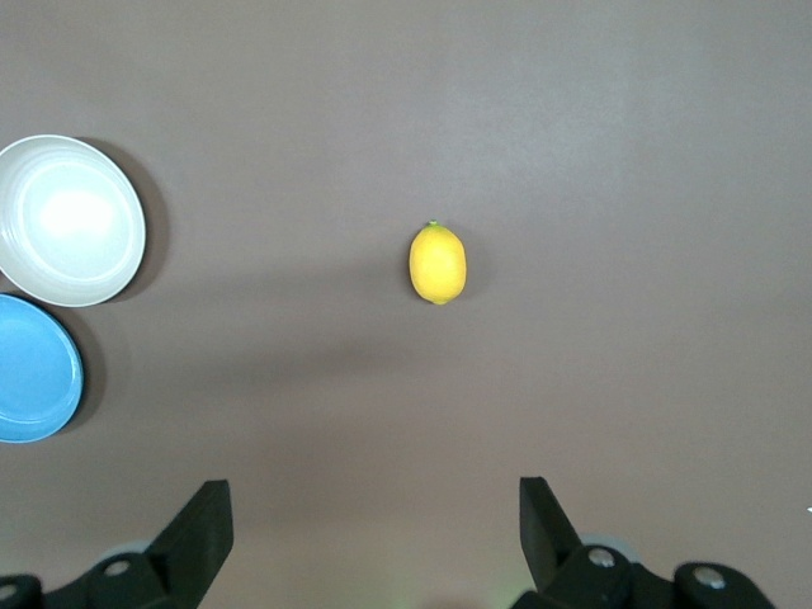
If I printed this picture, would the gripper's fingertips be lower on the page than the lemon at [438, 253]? Yes.
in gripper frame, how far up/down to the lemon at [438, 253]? Up by 7.4 centimetres.
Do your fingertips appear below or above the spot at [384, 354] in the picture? Below.
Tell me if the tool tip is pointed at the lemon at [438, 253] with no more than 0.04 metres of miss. No.
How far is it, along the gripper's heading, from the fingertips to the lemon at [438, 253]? 36.3 centimetres.
